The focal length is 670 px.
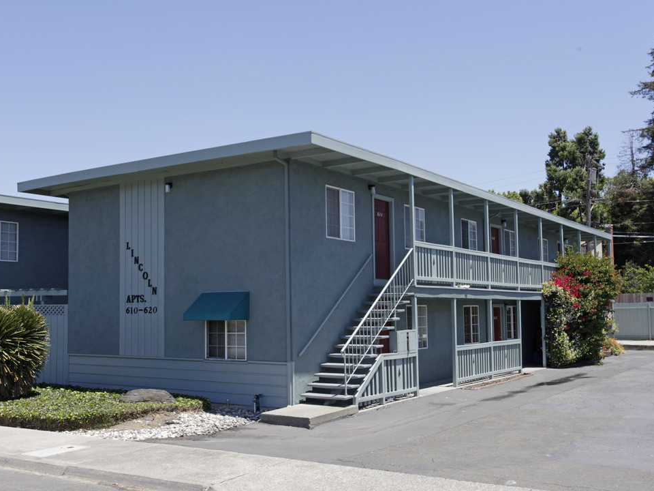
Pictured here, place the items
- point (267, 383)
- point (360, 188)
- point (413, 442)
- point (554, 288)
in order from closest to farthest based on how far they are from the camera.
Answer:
point (413, 442)
point (267, 383)
point (360, 188)
point (554, 288)

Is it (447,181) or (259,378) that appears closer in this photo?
(259,378)

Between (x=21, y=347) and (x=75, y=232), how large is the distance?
4.06 metres

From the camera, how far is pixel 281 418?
38.1ft

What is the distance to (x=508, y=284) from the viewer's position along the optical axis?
18908 millimetres

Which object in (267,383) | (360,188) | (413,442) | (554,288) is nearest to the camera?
(413,442)

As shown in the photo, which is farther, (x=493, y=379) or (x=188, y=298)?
(x=493, y=379)

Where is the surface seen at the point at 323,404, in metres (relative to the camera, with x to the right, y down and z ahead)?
(-0.07, 3.01, 12.70)

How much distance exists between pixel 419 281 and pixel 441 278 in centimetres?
91

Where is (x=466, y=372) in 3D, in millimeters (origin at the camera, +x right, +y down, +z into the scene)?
(3483, 3145, 16758)

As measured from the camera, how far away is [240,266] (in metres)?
13.6

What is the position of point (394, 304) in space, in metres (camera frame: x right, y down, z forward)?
(1.44, 1.27, 14.45)

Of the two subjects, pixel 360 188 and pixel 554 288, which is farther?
pixel 554 288

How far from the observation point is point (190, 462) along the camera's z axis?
8677mm

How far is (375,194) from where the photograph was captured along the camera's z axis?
1585cm

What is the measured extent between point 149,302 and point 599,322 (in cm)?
1398

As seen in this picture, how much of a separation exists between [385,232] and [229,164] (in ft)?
14.8

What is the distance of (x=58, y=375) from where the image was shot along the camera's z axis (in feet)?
54.2

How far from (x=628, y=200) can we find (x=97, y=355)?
138ft

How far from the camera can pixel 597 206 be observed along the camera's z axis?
4154 cm

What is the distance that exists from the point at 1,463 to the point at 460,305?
13066mm

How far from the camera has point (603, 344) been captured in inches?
889

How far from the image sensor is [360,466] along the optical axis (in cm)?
841
